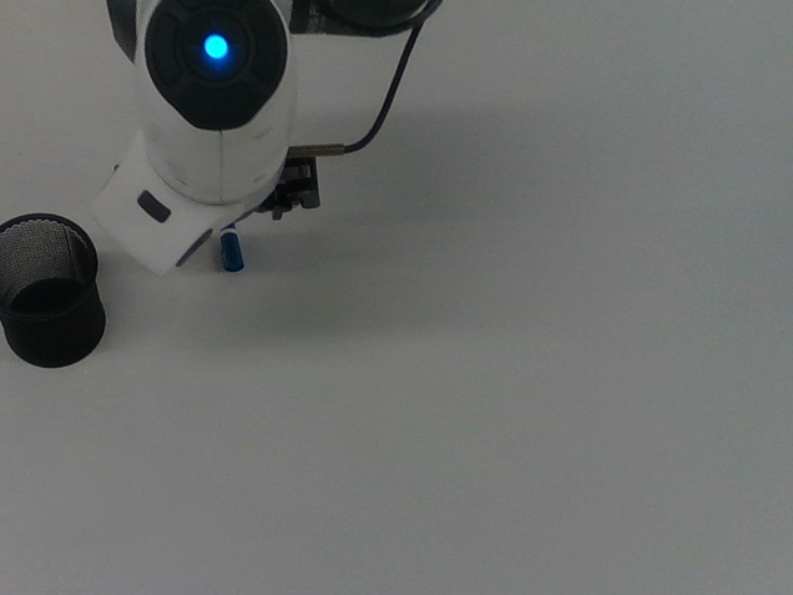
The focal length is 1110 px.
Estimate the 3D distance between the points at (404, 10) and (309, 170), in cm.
18.6
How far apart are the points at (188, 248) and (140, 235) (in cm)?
3.1
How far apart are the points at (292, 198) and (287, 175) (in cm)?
5.0
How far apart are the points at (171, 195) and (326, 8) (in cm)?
14.4
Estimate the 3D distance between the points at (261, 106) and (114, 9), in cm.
11.2
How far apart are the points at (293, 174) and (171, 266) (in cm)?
14.8
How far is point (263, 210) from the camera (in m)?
0.807
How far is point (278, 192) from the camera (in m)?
0.832
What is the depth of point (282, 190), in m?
0.830
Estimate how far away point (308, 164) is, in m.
0.778
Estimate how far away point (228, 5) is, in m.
0.530
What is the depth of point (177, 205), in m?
0.666
